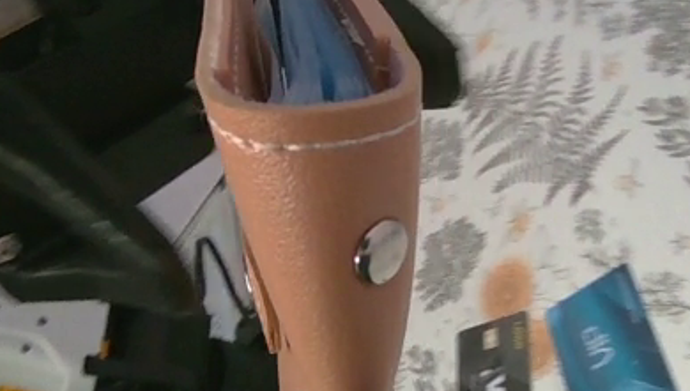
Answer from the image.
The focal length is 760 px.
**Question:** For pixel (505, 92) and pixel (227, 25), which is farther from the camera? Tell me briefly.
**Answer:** I'd go with pixel (505, 92).

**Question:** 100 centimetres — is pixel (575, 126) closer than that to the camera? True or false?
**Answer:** True

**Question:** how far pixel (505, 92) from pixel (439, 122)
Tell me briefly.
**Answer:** 6.2 centimetres or so.

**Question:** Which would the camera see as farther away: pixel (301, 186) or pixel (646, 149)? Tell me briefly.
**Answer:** That's pixel (646, 149).

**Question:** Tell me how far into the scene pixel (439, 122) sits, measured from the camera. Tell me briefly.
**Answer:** Somewhere near 54.0 centimetres.

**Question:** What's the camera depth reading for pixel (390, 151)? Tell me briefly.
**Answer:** Maybe 6.9 centimetres.

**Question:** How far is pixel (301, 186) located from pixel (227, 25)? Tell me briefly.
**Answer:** The distance is about 2.6 centimetres.

